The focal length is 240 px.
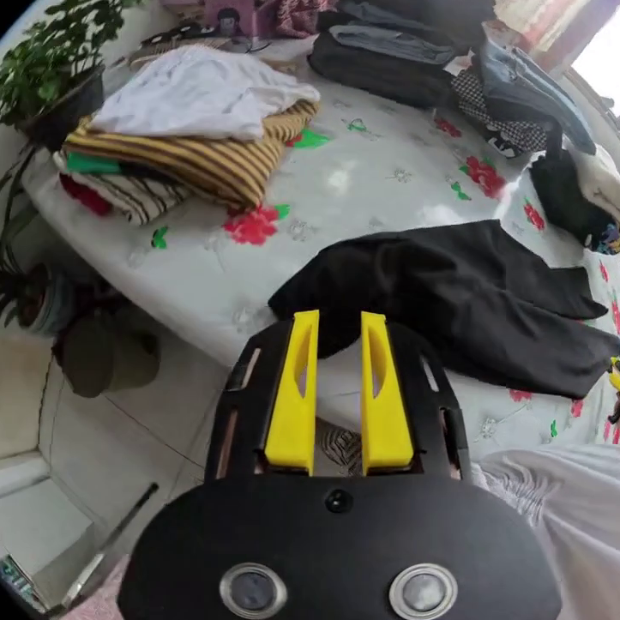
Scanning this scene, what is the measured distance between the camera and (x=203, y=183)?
0.920 feet

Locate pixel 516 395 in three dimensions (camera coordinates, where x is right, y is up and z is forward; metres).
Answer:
(0.360, -0.154, 0.306)

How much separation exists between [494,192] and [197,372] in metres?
1.30

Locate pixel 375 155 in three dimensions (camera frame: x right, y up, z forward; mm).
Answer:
(117, 299, 397)

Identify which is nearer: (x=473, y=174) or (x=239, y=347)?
(x=239, y=347)

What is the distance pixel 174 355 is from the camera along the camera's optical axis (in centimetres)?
107.6

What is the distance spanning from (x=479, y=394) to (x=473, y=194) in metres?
0.41

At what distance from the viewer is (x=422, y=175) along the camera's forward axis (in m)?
0.40

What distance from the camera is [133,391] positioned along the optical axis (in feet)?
3.30

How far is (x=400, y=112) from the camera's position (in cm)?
45.5

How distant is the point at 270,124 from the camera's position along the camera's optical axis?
30.0 cm

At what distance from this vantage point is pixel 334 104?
430 millimetres

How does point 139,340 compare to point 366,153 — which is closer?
point 366,153

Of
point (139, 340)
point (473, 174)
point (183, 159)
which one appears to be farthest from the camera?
point (139, 340)

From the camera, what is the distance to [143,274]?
0.990 feet

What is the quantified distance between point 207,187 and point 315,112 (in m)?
0.28

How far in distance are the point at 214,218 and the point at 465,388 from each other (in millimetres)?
455

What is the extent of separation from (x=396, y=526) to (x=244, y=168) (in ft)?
1.13

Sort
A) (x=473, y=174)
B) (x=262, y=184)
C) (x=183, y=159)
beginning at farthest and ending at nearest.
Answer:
(x=473, y=174), (x=262, y=184), (x=183, y=159)

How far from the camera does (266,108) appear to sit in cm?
30.5

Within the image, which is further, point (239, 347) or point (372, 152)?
point (372, 152)

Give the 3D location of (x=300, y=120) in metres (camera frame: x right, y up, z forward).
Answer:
(-0.028, 0.336, 0.354)
